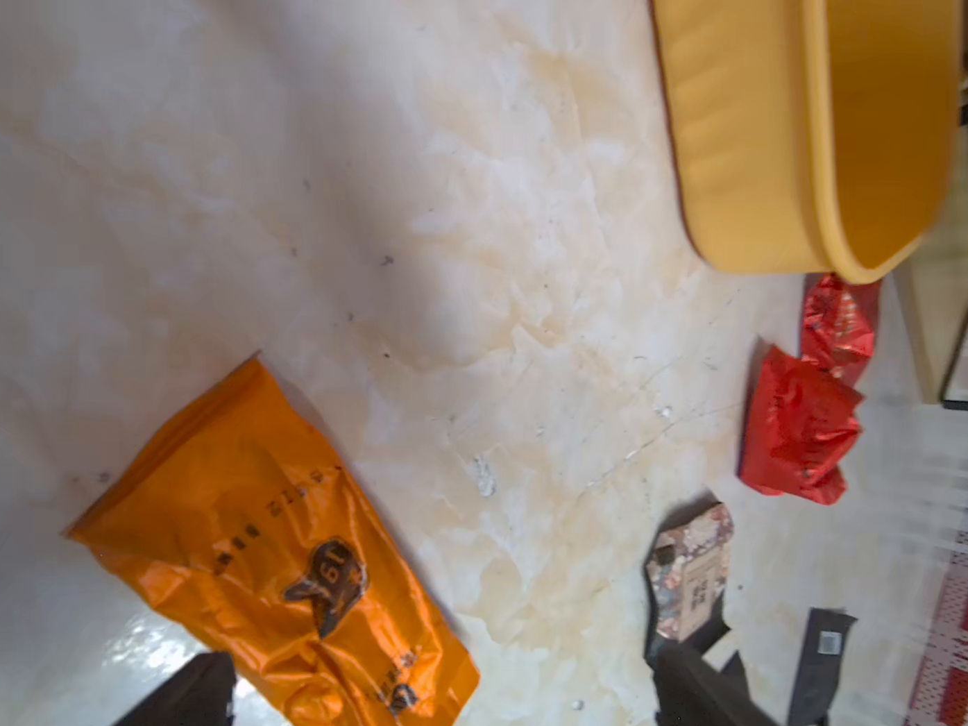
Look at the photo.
Question: Suppose the image is mirrored across its horizontal midline. Is the orange tea bag @ (237, 527) then right or left of centre?
Answer: left

Question: For a grab at the centre of this view, which way should the robot correct to get the orange tea bag @ (237, 527), left or right?
Answer: left

